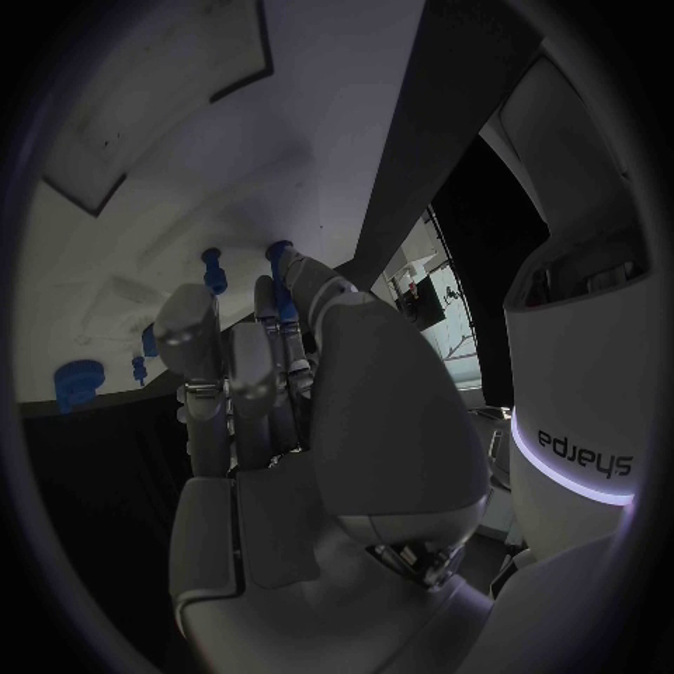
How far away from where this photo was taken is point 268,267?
0.153m

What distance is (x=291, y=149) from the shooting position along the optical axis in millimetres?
73

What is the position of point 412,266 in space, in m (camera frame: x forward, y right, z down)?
(1.523, 0.702, -0.491)

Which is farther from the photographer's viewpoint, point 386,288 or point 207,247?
point 386,288

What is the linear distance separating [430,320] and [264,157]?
1814mm

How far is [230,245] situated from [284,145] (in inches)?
2.32

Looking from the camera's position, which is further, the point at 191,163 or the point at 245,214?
the point at 245,214

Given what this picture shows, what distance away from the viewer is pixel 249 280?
6.04 inches

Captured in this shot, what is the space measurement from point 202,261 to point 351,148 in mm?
105

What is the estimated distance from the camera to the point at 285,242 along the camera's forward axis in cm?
13.0

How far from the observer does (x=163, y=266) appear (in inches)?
3.26

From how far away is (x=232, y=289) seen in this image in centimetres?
15.2

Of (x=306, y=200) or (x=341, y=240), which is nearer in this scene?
(x=306, y=200)

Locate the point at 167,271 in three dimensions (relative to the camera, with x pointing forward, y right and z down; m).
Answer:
(0.088, -0.100, -0.032)

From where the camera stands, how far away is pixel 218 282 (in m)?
0.093

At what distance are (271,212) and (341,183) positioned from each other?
50 millimetres

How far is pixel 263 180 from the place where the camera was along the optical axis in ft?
0.257
